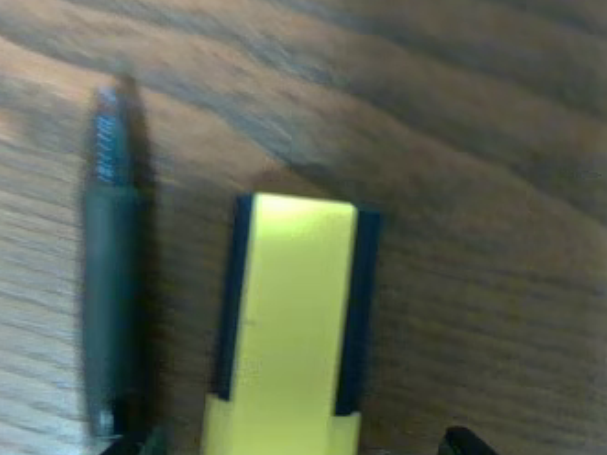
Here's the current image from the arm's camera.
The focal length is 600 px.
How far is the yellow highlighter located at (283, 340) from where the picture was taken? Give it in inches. About 4in from the camera.
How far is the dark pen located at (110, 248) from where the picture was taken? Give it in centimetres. Estimated at 10cm.
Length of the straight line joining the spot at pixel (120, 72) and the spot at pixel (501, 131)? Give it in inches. It comes to 3in.
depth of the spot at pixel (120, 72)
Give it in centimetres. Maybe 11cm.
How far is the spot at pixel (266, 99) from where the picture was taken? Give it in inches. I'd say 4in.
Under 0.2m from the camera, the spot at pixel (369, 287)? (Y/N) Y
